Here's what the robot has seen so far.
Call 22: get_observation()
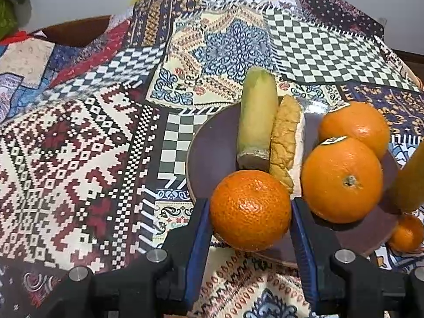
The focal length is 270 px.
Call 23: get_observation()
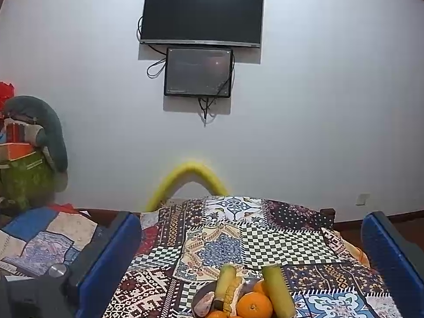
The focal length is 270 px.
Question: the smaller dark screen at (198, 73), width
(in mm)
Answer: 401 mm.

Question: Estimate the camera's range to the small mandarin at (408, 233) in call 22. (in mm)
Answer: 177 mm.

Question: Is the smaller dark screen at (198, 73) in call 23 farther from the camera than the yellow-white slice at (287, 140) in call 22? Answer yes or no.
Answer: Yes.

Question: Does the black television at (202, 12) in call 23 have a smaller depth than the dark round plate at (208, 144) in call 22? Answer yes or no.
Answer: No.

